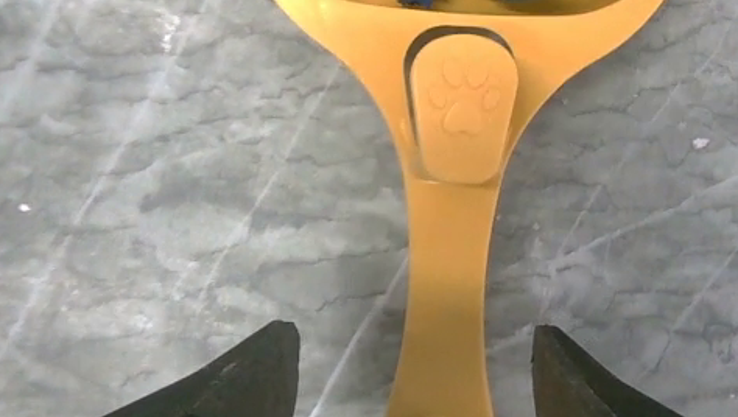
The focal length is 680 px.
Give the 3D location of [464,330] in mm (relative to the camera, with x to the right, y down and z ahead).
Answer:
(23, 29, 157)

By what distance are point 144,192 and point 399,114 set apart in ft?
0.24

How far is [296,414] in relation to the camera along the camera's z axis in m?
0.18

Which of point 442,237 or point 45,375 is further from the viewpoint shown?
point 45,375

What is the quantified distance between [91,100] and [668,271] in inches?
6.10

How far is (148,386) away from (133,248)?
0.04m

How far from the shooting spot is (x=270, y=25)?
0.17m

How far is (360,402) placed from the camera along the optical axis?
183 mm

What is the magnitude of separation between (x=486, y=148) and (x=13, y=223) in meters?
0.12

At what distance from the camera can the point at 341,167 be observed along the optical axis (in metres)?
0.17

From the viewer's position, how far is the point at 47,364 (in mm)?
184

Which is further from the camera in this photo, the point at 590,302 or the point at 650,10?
the point at 590,302

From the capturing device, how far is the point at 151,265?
180mm

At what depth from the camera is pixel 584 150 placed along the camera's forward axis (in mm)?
172

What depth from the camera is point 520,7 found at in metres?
0.16

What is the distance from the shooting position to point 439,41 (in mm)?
127

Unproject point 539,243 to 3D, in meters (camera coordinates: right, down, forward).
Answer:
(0.045, 0.009, 0.176)

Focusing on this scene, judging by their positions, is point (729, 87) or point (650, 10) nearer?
point (650, 10)

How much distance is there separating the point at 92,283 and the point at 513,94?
0.390ft

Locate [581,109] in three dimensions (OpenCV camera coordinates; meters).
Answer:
(0.055, -0.025, 0.171)
